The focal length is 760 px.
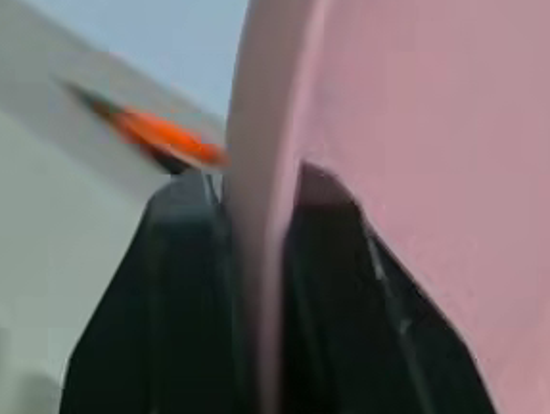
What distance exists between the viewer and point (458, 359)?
0.232 feet

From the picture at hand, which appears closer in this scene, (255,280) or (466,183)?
(255,280)

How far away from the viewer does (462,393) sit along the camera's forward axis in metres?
0.069

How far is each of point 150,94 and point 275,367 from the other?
688 millimetres

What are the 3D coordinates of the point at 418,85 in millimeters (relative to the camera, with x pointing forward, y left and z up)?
(128, -23, 20)

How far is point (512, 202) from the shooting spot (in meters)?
0.171

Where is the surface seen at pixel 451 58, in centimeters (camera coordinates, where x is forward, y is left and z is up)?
(13.5, -3.0, 2.6)

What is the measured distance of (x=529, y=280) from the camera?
0.185 m

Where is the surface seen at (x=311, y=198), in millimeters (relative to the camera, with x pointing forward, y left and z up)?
(78, -3, 1)

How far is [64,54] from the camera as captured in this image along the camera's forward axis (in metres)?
0.750

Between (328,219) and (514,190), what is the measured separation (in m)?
0.105

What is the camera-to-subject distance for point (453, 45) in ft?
0.443

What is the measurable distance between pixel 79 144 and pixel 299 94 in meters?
0.539

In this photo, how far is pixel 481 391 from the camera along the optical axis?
7.0 cm

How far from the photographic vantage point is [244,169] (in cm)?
7.7

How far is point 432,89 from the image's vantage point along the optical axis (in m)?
0.132

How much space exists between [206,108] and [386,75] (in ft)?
2.065

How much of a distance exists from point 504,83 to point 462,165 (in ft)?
0.067

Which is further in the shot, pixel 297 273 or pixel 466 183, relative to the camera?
pixel 466 183

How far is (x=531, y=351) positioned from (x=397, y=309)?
128 millimetres
